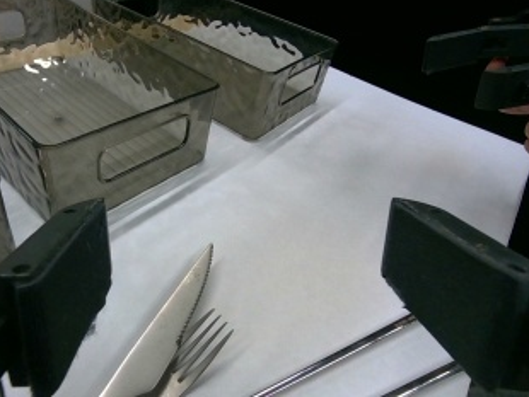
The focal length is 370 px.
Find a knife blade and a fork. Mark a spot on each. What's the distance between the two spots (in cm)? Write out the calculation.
Knife blade: at (137, 375), depth ≈ 19.3 cm
Fork: at (195, 356), depth ≈ 21.0 cm
Gap in the image plane ≈ 2.9 cm
Depth gap = 21.0 − 19.3 = 1.7 cm
Total distance = √(gap in the image plane² + depth gap²) = √(2.9² + 1.7²) = 3.4 cm
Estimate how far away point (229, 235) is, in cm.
28.3
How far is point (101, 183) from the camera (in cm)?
25.6
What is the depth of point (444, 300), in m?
0.08
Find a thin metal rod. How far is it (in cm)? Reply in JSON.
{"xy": [403, 322], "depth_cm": 24.7}
